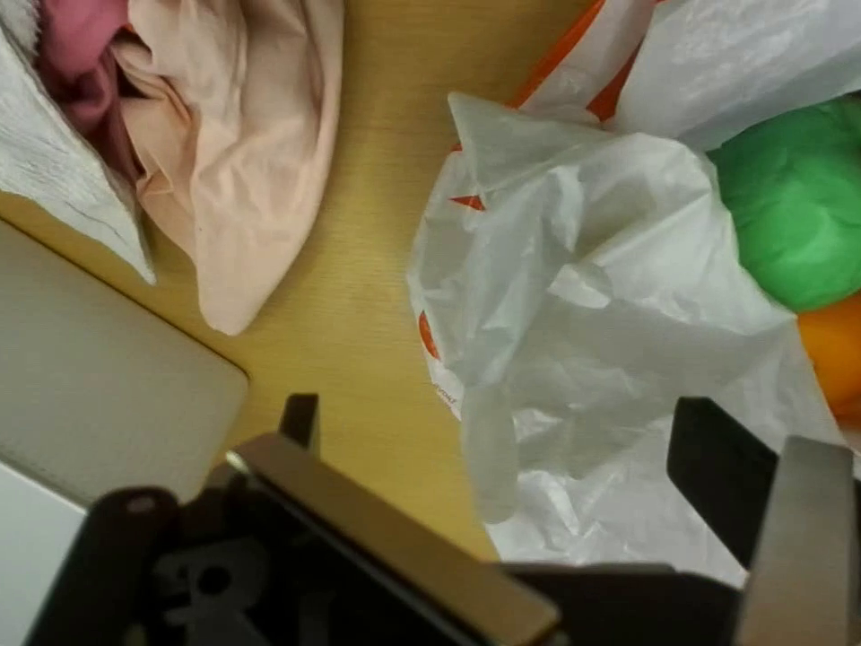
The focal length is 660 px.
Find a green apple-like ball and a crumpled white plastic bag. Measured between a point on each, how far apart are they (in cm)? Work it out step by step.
Green apple-like ball: at (818, 202), depth ≈ 21.6 cm
Crumpled white plastic bag: at (586, 360), depth ≈ 23.3 cm
Difference in the image plane ≈ 8.8 cm
Depth difference = 23.3 - 21.6 = 1.7 cm
Straight-line distance = √(difference in the image plane² + depth difference²) = √(8.8² + 1.7²) = 9.0 cm
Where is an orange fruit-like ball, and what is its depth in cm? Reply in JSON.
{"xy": [846, 346], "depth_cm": 30.2}
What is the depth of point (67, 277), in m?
0.465
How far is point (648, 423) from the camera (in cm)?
22.7
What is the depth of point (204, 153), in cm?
35.2
